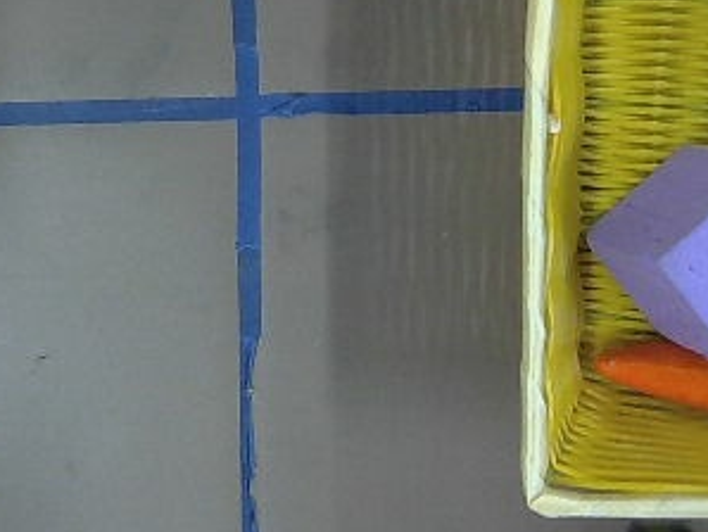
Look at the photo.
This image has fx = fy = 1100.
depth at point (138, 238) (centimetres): 47
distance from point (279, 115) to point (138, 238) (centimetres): 8
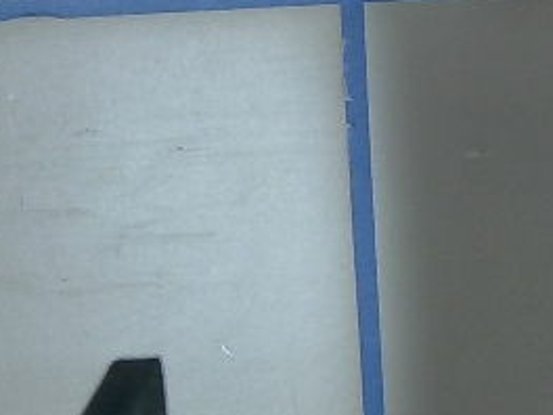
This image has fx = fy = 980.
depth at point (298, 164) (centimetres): 43
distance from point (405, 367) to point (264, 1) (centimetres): 18
